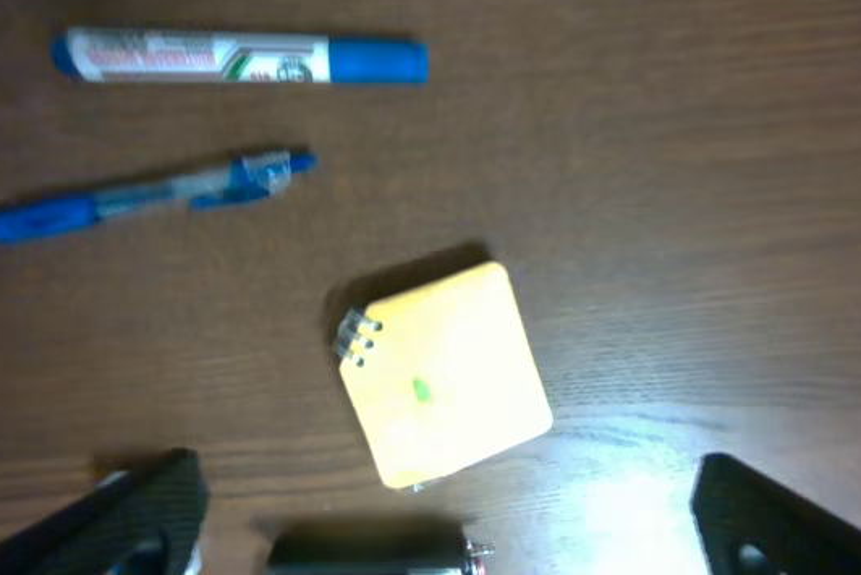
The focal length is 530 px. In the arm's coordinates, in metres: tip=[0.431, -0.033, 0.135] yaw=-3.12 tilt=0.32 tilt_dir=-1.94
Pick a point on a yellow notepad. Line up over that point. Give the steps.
Yellow notepad: at (441, 374)
Going straight down, the gripper lands at: (415, 323)
Gap right in the picture ≈ 0.012 m
Gap up in the picture ≈ -0.022 m
Picture right, in the arm's axes = (cos(yaw), sin(yaw)) = (cos(-3.12), sin(-3.12)) = (-1.000, -0.022)
Picture up, in the arm's axes = (-sin(yaw), cos(yaw)) = (0.022, -1.000)
Move = gap right · picture right + gap up · picture up = 0.012 · (-1.000, -0.022) + (-0.022) · (0.022, -1.000) = (-0.012, 0.022) m
Target = tip + move = (0.431, -0.033) + (-0.012, 0.022) = (0.419, -0.011) m
Distance to move = √((-0.012)² + 0.022²) = 0.025 m
Lined up before moving (within 0.02 m)? 0.025 ≥ 0.02, so no
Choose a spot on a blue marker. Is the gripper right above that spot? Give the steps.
Blue marker: at (102, 55)
Going straight down, the gripper lands at: (415, 323)
Gap right in the picture ≈ -0.116 m
Gap up in the picture ≈ 0.105 m
Picture right, in the arm's axes = (cos(yaw), sin(yaw)) = (cos(-3.12), sin(-3.12)) = (-1.000, -0.022)
Picture up, in the arm's axes = (-sin(yaw), cos(yaw)) = (0.022, -1.000)
Move = gap right · picture right + gap up · picture up = -0.116 · (-1.000, -0.022) + 0.105 · (0.022, -1.000) = (0.118, -0.102) m
Target = tip + move = (0.431, -0.033) + (0.118, -0.102) = (0.549, -0.135) m
Distance to move = √(0.118² + (-0.102)²) = 0.156 m
Lined up (within 0.02 m)? 0.156 ≥ 0.02, so no
